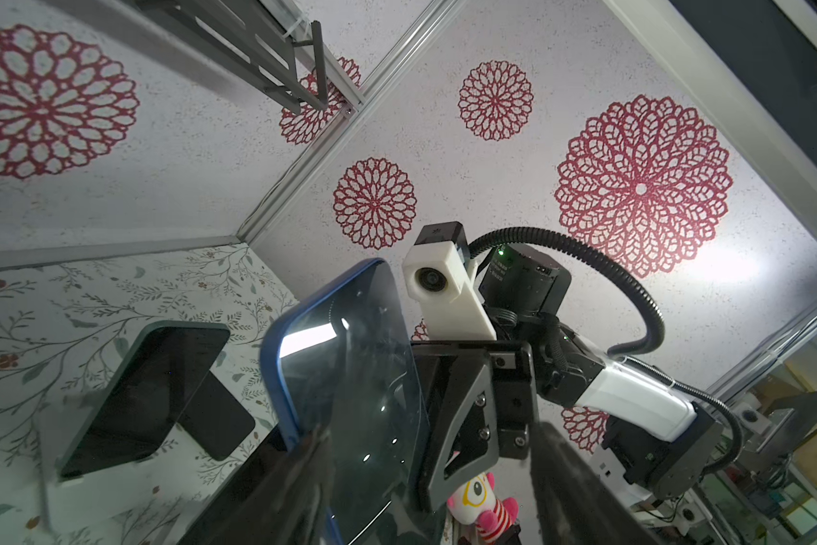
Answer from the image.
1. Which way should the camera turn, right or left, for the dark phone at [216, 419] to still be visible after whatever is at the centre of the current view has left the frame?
Left
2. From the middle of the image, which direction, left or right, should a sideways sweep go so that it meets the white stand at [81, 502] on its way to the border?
Left
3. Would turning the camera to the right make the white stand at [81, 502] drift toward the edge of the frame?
Yes
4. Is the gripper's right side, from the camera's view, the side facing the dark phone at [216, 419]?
No
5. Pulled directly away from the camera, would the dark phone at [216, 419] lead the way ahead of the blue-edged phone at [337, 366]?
Yes
